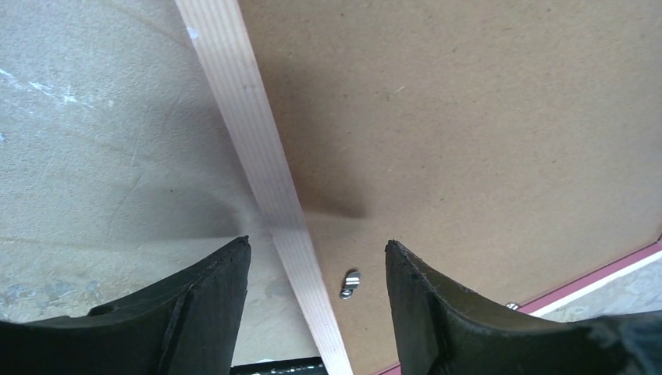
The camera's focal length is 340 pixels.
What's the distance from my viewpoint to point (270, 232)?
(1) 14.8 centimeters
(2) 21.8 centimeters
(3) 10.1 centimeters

1

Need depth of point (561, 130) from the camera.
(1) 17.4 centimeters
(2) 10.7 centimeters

1

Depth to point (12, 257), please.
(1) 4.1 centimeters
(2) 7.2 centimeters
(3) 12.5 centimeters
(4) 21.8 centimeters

3

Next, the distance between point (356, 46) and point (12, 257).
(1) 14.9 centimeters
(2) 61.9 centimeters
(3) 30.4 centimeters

1

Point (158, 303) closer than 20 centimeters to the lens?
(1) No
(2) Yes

2

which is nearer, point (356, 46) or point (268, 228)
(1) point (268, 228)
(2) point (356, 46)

2

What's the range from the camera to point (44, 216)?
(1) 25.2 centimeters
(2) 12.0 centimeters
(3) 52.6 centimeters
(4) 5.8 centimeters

2

